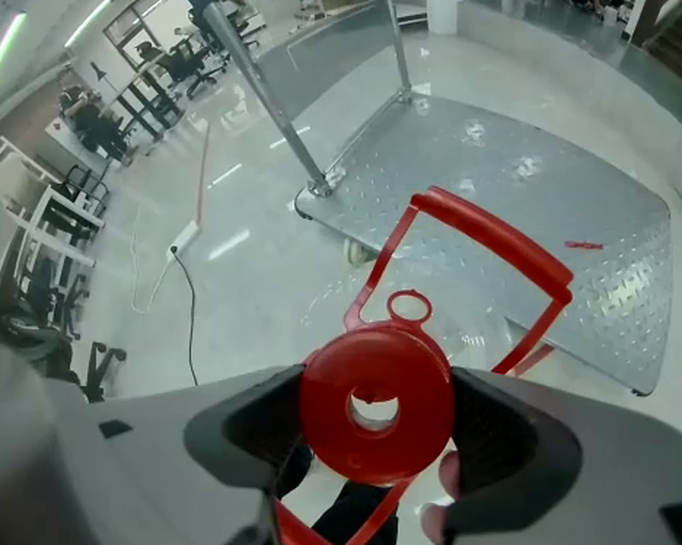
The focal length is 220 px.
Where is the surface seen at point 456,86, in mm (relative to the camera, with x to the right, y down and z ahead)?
(594, -1027, 871)

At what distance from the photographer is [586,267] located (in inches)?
12.15

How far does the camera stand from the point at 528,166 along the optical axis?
0.421 metres

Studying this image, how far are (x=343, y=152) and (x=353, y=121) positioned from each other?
20.40 inches

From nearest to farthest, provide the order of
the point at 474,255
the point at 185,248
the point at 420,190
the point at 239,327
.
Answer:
the point at 474,255 < the point at 420,190 < the point at 239,327 < the point at 185,248

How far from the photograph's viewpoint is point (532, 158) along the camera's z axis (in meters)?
0.422

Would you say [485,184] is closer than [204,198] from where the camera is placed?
Yes

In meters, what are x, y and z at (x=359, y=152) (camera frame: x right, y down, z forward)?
(0.045, -0.356, 0.602)

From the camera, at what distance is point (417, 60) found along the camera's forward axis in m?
1.067

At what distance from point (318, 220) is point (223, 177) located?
0.905m

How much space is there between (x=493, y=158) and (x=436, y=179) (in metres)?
0.185

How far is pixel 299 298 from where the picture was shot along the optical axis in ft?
2.379

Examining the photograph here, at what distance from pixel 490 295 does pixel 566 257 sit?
211mm

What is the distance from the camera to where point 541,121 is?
0.646 metres

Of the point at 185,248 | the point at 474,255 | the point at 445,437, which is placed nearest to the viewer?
the point at 445,437

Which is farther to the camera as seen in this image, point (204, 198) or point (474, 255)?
point (204, 198)

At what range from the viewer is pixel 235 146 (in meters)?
1.227

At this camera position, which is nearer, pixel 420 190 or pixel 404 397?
pixel 404 397

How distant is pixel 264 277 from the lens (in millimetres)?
797

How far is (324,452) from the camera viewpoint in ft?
0.336

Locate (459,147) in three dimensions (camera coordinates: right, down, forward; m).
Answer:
(0.321, -0.352, 0.505)

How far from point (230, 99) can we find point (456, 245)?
2360 mm

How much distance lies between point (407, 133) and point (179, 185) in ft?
4.869
